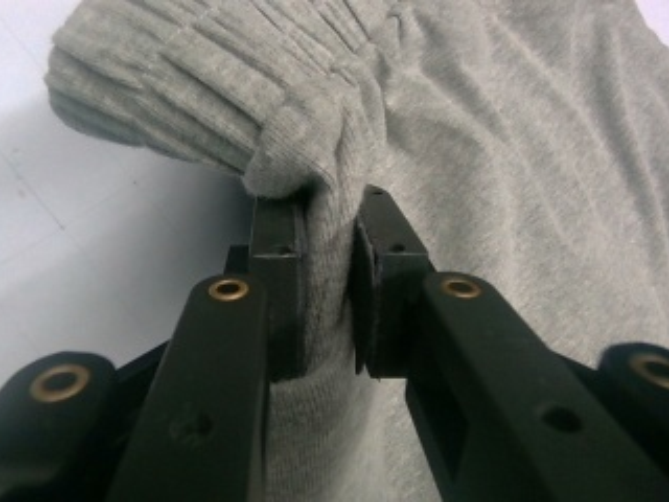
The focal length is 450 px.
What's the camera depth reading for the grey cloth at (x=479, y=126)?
roughly 21.1 cm
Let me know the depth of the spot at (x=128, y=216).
roughly 15.8 cm
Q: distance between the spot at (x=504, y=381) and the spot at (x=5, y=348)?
roughly 14.6 cm
